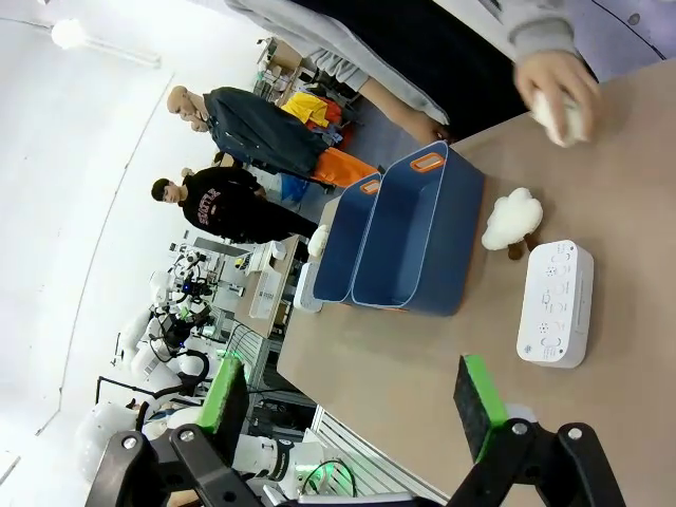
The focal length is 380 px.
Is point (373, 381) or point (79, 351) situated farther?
point (79, 351)

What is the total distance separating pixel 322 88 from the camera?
4.44 m

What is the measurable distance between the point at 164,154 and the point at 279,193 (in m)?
1.86

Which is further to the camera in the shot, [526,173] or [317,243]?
[317,243]

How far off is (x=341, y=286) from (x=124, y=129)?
17.010ft

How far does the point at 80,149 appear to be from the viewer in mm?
4170

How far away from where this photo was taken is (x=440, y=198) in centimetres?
54.1

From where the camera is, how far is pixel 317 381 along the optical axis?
35.86 inches

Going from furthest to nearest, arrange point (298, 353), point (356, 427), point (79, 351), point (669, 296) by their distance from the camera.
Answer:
point (79, 351), point (298, 353), point (356, 427), point (669, 296)

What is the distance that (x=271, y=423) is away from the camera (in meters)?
2.69

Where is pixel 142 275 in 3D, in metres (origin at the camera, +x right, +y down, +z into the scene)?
(-2.660, 0.207, 4.700)

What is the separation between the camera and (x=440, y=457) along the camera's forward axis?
0.48m

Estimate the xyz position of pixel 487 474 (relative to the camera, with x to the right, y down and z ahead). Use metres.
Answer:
(0.036, 0.052, 0.078)

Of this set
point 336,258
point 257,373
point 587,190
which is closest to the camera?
point 587,190

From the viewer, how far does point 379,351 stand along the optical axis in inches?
28.32

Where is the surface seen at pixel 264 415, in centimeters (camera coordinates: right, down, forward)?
(-56.6, 117.9, 270.1)

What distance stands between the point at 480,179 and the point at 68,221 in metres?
5.04

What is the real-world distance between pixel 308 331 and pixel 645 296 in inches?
34.68

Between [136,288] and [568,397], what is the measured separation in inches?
204.45

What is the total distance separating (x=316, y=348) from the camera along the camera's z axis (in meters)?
0.99

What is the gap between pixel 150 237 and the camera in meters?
4.85

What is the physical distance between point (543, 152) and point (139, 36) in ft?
18.72

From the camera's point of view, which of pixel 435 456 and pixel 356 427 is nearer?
pixel 435 456
